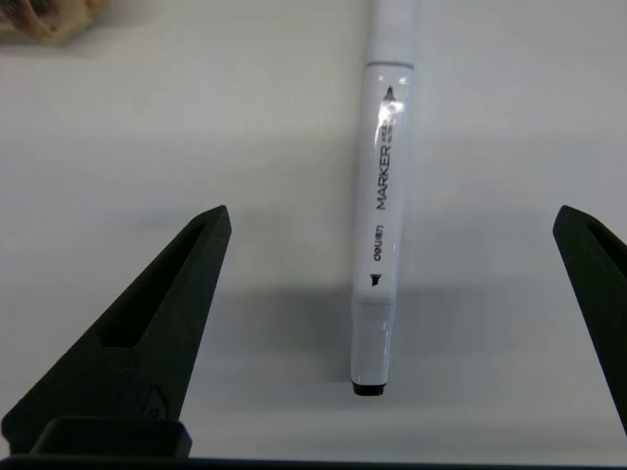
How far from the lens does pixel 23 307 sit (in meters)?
0.161

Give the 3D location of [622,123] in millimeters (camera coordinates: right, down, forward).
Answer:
(110, -40, 140)

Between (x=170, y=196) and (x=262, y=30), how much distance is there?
0.065 meters

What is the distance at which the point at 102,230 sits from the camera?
156 mm

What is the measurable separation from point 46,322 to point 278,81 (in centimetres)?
12.0

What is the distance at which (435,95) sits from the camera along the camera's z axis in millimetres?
143

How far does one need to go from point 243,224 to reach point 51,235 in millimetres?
68

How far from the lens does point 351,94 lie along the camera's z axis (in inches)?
5.70

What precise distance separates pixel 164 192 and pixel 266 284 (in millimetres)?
48

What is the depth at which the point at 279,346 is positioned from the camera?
15.8 cm

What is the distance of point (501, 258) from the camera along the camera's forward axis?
0.488ft

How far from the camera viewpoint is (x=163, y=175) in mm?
152

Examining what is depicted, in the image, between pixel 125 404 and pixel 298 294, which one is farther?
pixel 298 294

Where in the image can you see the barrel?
(383, 196)

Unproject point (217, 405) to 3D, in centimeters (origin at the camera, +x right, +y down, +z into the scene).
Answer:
(-3.6, 6.4, 16.3)

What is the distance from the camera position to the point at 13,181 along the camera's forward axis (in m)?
0.155

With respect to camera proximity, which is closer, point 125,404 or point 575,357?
point 125,404
